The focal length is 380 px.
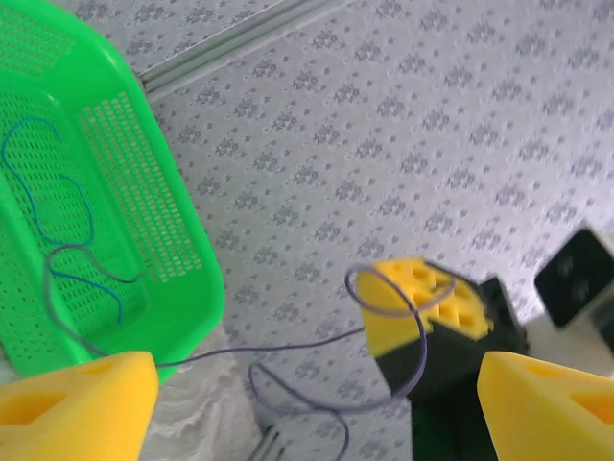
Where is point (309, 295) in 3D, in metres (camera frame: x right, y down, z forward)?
(-0.004, 0.122, 0.719)

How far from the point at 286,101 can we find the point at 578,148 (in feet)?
1.74

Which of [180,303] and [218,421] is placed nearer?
[180,303]

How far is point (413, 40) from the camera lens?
2.277ft

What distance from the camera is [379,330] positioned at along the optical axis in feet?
0.59

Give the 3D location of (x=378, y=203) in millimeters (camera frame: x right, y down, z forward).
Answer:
(124, -52, 700)

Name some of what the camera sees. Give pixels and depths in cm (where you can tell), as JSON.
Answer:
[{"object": "green basket", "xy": [182, 251], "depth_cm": 49.7}, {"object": "blue cable", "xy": [91, 230]}]

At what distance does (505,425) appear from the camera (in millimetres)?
82

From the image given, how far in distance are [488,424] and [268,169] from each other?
26.98 inches

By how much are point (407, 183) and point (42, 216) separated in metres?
0.55

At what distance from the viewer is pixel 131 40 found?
66.4 cm

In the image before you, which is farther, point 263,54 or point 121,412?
point 263,54

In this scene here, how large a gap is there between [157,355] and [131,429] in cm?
29.7

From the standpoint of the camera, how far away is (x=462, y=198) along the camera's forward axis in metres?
0.67

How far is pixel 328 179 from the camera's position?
0.72 metres

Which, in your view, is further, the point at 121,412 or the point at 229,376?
the point at 229,376

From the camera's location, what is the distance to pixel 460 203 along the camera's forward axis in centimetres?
67.3

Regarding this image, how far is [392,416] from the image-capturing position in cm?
67.5
